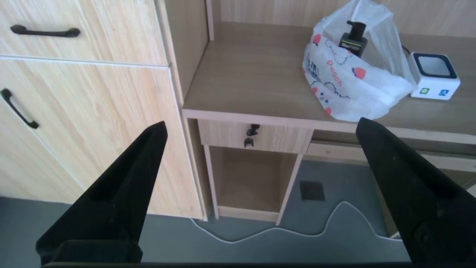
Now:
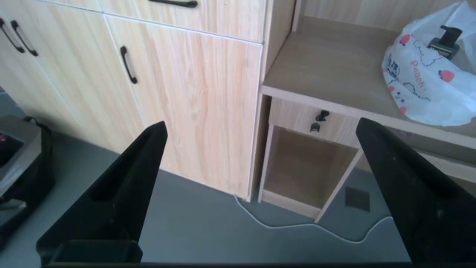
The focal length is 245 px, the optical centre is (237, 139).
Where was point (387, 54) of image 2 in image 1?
[306, 54]
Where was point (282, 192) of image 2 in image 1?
[237, 204]
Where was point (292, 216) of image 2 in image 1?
[253, 224]
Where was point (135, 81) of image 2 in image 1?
[36, 125]
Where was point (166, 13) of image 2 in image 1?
[46, 46]
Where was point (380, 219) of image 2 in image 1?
[336, 206]
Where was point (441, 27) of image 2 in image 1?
[347, 22]
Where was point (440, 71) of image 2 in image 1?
[353, 69]
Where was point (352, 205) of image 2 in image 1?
[308, 198]
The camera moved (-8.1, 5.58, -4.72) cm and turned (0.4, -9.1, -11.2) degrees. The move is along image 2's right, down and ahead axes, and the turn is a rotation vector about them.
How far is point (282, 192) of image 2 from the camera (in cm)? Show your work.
Same point in image 1: (237, 204)
Lens distortion: small
Without the rotation = (237, 204) rotated by (-0.4, 9.1, 11.2) degrees = (263, 209)
Shift in x = 263 - 282 = -19 px
Pixels from centre = 263 - 237 = 26 px
Depth = (focal length · move right - pixels from centre · move ahead) / shift = (245 · (-8.1) - 26 · (-4.72)) / (-19) = (-1984.5 - (-122.72)) / (-19) = -1861.78 / (-19) = 98.0 cm
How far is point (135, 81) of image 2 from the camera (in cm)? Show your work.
Same point in image 1: (36, 125)
Lens distortion: small
Without the rotation = (36, 125) rotated by (-0.4, 9.1, 11.2) degrees = (99, 97)
Shift in x = 99 - 135 = -36 px
Pixels from centre = 99 - 237 = -138 px
Depth = (focal length · move right - pixels from centre · move ahead) / shift = (245 · (-8.1) - (-138) · (-4.72)) / (-36) = (-1984.5 - 651.36) / (-36) = -2635.86 / (-36) = 73.2 cm
